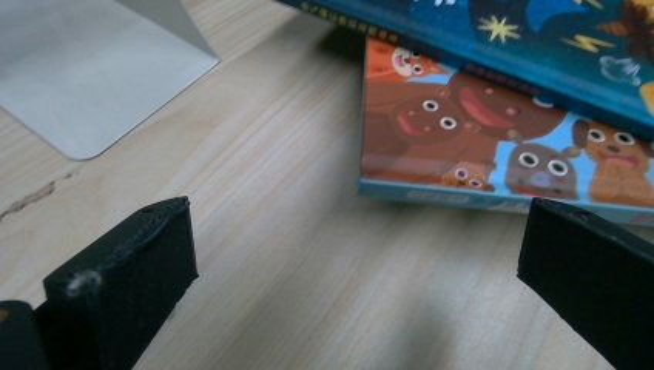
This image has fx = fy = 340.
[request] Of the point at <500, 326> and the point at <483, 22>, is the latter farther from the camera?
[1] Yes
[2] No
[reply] 1
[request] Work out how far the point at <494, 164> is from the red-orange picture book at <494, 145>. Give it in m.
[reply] 0.008 meters
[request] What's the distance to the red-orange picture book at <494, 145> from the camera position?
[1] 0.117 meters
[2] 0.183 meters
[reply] 1
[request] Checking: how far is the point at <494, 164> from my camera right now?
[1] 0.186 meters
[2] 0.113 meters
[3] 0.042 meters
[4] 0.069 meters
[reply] 2
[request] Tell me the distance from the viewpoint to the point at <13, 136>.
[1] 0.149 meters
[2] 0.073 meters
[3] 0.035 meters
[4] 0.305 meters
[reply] 1
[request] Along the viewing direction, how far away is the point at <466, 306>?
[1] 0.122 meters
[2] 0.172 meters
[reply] 1
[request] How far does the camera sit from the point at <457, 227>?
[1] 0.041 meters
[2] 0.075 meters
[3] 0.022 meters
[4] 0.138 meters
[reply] 4
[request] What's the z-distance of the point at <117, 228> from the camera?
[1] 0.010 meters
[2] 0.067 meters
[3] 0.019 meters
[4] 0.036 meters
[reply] 2
